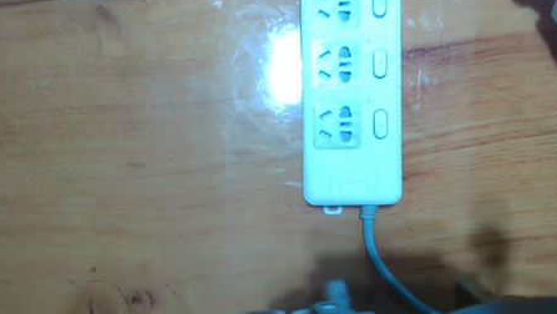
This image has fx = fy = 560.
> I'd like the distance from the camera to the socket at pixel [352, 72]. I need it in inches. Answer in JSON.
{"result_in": 15.4}
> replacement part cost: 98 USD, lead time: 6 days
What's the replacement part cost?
98 USD
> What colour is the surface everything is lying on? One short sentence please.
The surface is a warm orange-brown.
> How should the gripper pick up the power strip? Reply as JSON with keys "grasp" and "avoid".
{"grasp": "close on the long sides of the body", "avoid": "pulling on the cord or pressing the switches"}
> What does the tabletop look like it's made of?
Wood or wood-look laminate
